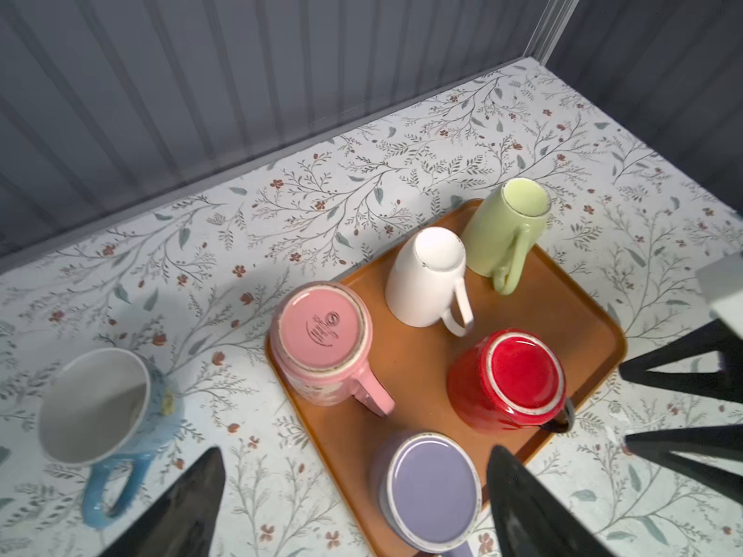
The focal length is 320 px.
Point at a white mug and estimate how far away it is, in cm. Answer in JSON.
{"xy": [427, 274], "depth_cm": 31.2}
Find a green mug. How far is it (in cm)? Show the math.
Position in the image: (505, 225)
Edges: (472, 215), (533, 245)
Apparent size = √((533 − 472)² + (245 − 215)²) = 68 px
Real size ≈ 7.7 cm
Depth = focal length × real size / apparent size = 320 × 7.7 / 68 = 36.2 cm
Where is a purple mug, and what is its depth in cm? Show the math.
Position in the image: (432, 485)
Edges: (389, 525), (467, 454)
Apparent size = √((467 − 389)² + (525 − 454)²) = 105 px
Real size ≈ 7.8 cm
Depth = focal length × real size / apparent size = 320 × 7.8 / 105 = 23.8 cm
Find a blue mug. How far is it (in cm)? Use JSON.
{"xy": [97, 407], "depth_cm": 29.4}
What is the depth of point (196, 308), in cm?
38.9
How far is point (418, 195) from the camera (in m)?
0.486
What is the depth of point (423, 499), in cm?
24.1
